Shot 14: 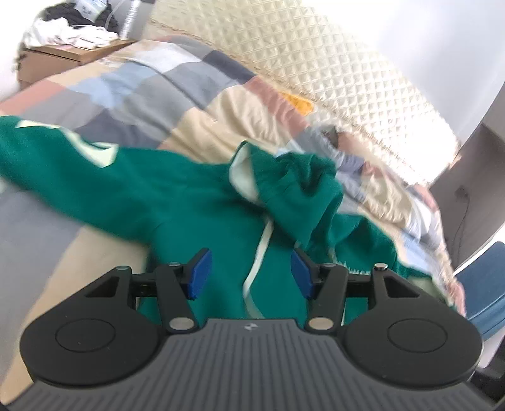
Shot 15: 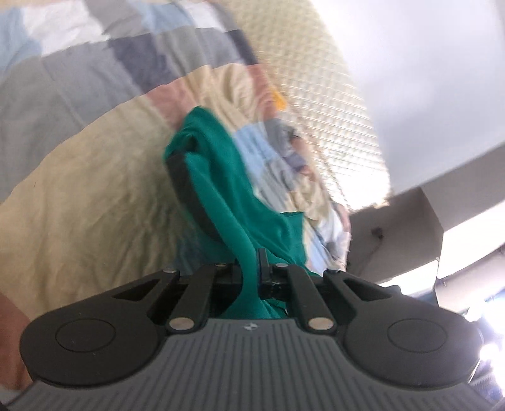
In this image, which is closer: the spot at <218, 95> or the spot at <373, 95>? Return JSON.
{"result": "spot at <218, 95>"}
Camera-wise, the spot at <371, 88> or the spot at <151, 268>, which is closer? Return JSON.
{"result": "spot at <151, 268>"}
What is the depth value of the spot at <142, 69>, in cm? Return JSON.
{"result_cm": 46}
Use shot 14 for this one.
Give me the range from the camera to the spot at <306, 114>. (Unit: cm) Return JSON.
{"result_cm": 91}
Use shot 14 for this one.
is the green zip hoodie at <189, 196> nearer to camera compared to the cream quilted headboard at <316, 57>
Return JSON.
{"result": true}
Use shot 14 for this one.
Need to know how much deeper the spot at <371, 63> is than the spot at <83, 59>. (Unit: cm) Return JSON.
{"result_cm": 24}
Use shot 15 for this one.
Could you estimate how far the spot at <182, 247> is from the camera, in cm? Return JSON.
{"result_cm": 39}
